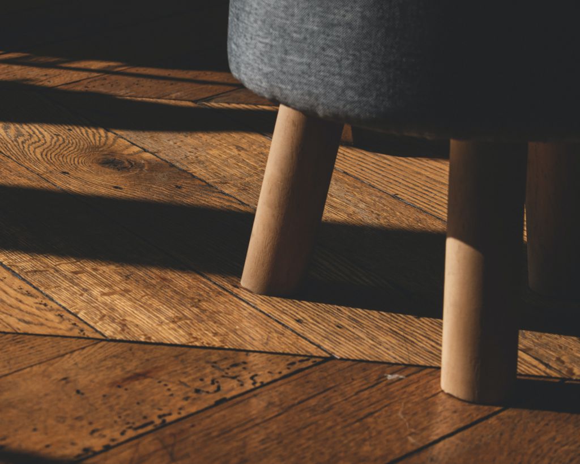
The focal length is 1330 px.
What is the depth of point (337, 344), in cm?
83.9
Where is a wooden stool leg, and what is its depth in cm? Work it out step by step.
Position in the image: (483, 270)
Edge pixels: (476, 400), (487, 143)
Size in pixels = sqrt((487 - 476)^2 + (400 - 143)^2) = 257 px
True size: about 15.0 cm
Depth = focal length * true size / size in pixels = 1330 * 15.0 / 257 = 77.6 cm
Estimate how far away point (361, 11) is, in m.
0.725
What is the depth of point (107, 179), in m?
1.044
